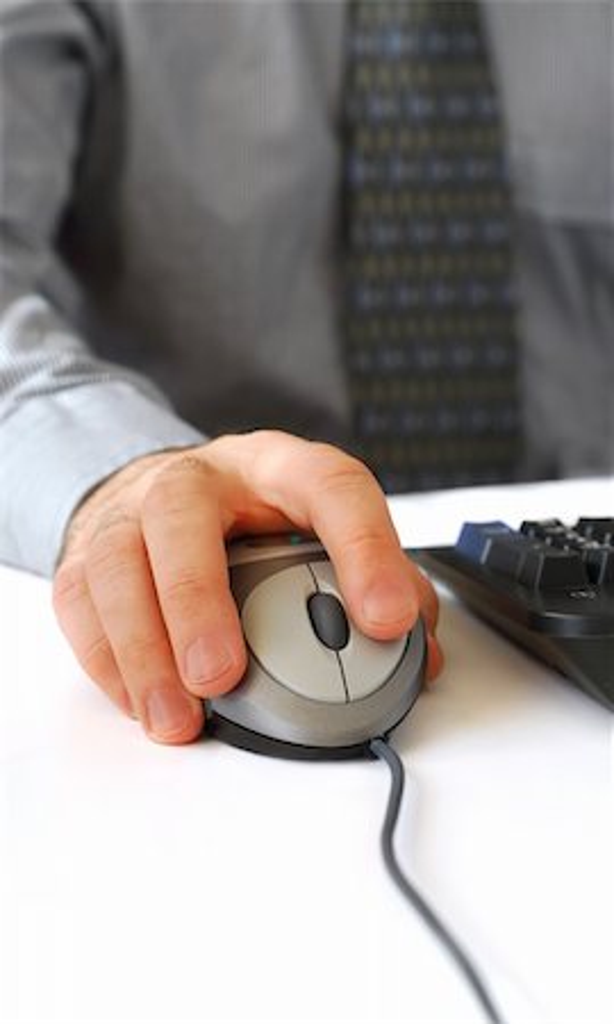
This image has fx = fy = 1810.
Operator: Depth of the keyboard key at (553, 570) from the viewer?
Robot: 555mm
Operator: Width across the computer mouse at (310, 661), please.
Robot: 65mm
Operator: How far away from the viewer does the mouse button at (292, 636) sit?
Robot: 509mm
